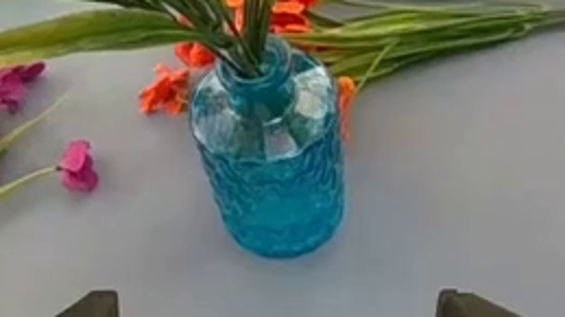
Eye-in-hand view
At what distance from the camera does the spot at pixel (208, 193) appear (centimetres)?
Somewhere near 37.0 centimetres.
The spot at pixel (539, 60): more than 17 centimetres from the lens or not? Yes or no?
yes
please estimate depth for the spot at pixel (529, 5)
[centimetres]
It's roughly 41.3 centimetres from the lens.
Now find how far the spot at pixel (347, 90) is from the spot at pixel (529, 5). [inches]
Somewhere around 4.6 inches.
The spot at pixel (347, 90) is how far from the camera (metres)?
I'd estimate 0.383 metres.
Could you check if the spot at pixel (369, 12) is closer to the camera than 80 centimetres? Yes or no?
yes
